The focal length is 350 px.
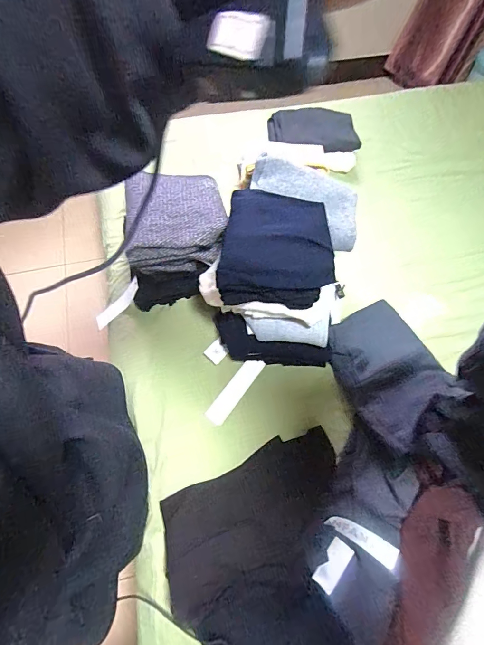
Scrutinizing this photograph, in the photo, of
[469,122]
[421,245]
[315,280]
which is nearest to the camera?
[315,280]

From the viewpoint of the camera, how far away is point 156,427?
84.9cm

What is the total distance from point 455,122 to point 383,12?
0.786 meters

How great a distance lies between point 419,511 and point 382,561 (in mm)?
127

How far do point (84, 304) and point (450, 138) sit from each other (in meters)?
1.428

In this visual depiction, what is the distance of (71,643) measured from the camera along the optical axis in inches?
16.82

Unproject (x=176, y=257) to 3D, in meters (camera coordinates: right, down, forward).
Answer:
(-0.153, -0.152, 0.817)

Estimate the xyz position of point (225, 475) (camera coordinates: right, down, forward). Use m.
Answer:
(-0.038, 0.347, 0.812)

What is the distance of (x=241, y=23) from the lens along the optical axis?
0.135 m

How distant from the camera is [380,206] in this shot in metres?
1.112

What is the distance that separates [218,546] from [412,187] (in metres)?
1.153

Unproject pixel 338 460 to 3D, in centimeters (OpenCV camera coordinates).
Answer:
(22.6, 32.4, 84.2)

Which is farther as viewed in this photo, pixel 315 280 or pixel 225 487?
pixel 225 487

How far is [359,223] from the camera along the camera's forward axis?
3.604ft

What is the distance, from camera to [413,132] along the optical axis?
1.241 meters

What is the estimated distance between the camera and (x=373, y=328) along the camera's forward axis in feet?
3.031

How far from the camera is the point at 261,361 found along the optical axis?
902 millimetres

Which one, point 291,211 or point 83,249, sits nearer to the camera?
point 291,211

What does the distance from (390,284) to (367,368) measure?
1.046ft

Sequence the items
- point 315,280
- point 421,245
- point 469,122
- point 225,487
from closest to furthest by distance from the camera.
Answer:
point 315,280, point 225,487, point 421,245, point 469,122

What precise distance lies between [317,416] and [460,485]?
12.16 inches

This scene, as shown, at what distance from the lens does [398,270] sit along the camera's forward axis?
1059mm

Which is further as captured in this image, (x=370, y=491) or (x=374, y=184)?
(x=374, y=184)
